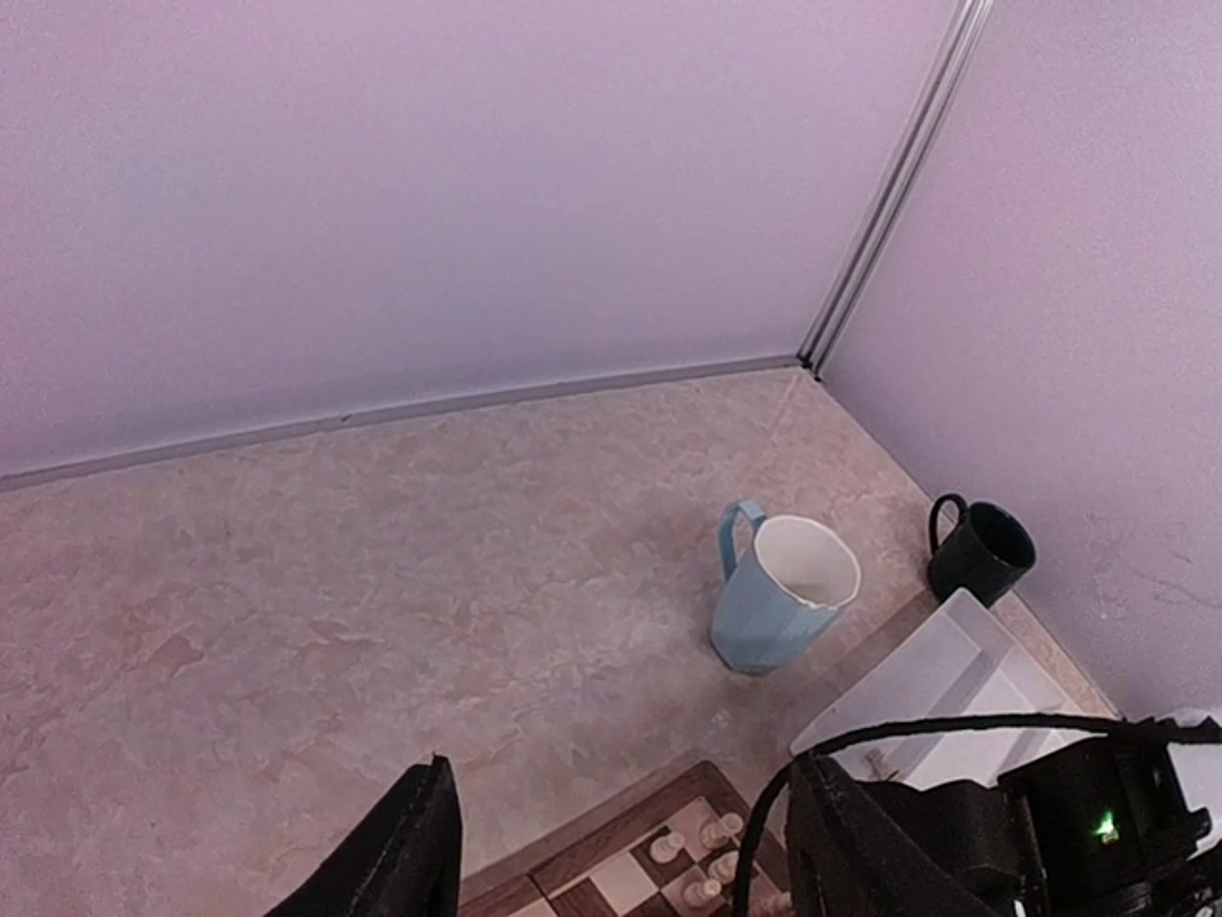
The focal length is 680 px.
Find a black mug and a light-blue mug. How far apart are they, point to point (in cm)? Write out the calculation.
Black mug: at (986, 553), depth ≈ 56.2 cm
Light-blue mug: at (766, 591), depth ≈ 43.2 cm
Offset across the image ≈ 24.7 cm
Depth offset = 56.2 - 43.2 = 13.0 cm
Straight-line distance = √(offset across the image² + depth offset²) = √(24.7² + 13.0²) = 27.9 cm
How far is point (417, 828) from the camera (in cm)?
7.6
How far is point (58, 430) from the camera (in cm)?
44.0
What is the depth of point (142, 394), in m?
0.473
